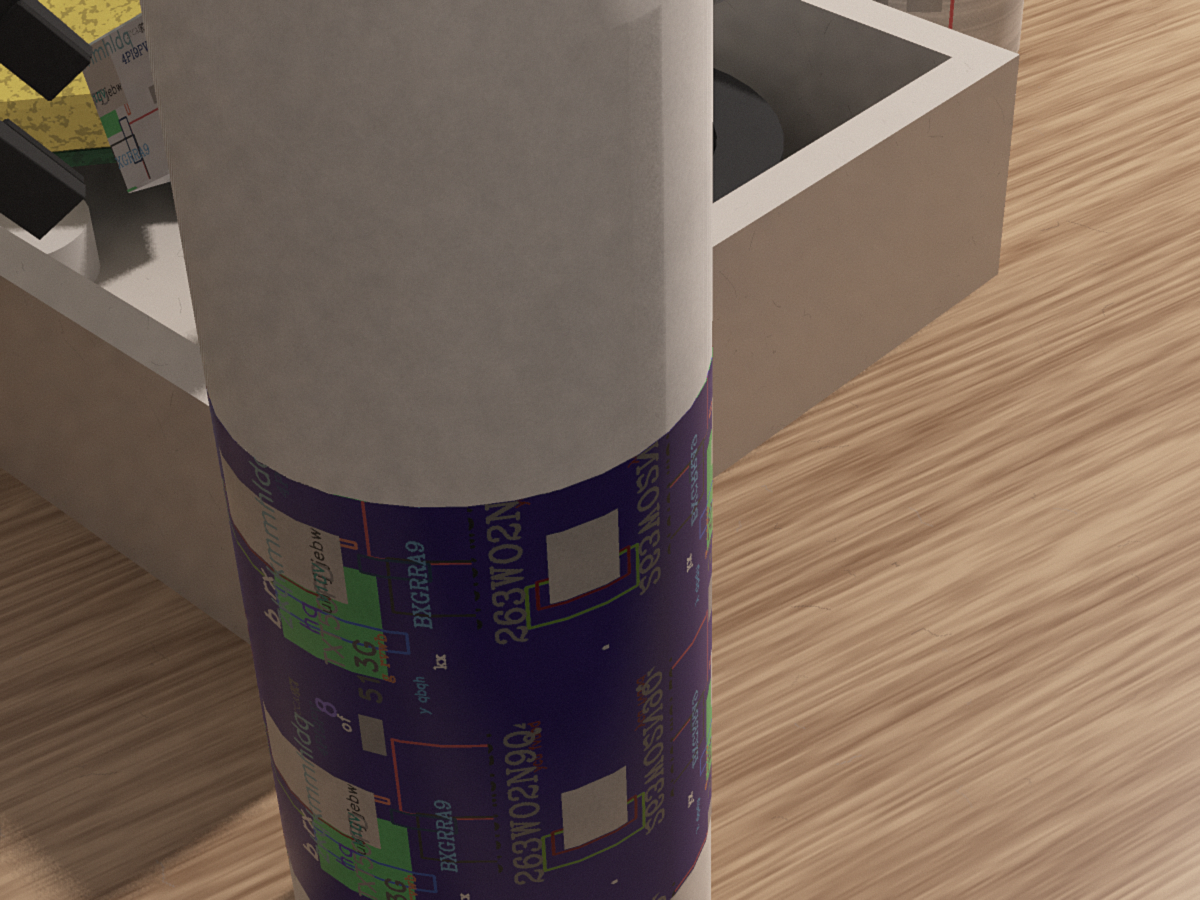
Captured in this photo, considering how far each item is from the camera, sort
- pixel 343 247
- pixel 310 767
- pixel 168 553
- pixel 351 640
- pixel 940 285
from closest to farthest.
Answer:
pixel 343 247, pixel 351 640, pixel 310 767, pixel 168 553, pixel 940 285

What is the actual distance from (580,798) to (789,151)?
1.122 ft

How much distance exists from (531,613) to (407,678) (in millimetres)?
26

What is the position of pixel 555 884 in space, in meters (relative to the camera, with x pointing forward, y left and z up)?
(0.406, 0.008, -0.080)

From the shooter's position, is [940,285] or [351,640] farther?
[940,285]

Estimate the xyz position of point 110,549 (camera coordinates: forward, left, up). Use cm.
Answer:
(58.2, 13.0, -2.6)

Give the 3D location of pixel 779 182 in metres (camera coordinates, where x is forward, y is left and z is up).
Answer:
(0.576, -0.047, 0.070)

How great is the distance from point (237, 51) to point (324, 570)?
0.311ft

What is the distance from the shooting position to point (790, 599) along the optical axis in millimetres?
559

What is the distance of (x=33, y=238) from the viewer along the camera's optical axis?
664mm

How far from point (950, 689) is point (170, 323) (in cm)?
26.7

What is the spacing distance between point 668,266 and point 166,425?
0.714ft

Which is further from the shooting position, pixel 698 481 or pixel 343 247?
pixel 698 481

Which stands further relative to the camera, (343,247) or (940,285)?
(940,285)

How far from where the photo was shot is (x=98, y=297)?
1.779ft

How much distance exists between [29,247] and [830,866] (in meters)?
0.255

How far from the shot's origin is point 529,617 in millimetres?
364

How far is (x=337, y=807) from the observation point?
0.402 meters

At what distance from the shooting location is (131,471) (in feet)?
1.812

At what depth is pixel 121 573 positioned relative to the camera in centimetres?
57.5

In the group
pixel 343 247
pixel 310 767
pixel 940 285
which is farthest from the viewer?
pixel 940 285

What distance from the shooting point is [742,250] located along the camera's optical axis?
0.563 meters

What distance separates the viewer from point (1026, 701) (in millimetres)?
528
